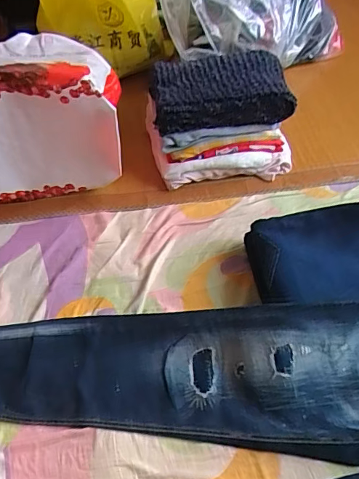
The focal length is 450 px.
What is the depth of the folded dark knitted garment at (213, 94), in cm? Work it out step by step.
Endpoints: (151, 98), (288, 85)
Actual size ≈ 30.3 cm
Size in the image = √((288 - 151)² + (98 - 85)²) = 138 px
Depth = focal length · actual size / size in the image = 450 · 30.3 / 138 = 98.8 cm
